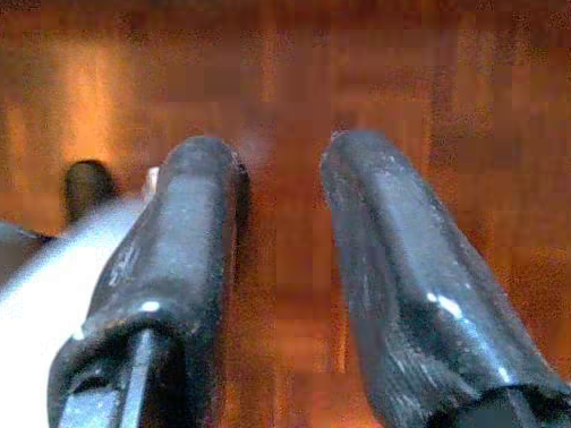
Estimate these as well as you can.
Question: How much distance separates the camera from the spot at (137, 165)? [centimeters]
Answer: About 64.9 centimeters from the camera.

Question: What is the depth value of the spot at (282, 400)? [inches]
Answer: I'd estimate 28.7 inches.

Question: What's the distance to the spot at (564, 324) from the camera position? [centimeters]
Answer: Somewhere near 70.0 centimeters.

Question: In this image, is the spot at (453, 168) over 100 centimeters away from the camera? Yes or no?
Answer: No.

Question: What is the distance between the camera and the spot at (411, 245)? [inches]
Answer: 2.4 inches or so.

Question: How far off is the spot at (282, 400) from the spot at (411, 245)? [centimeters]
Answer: Looks like 72.8 centimeters.

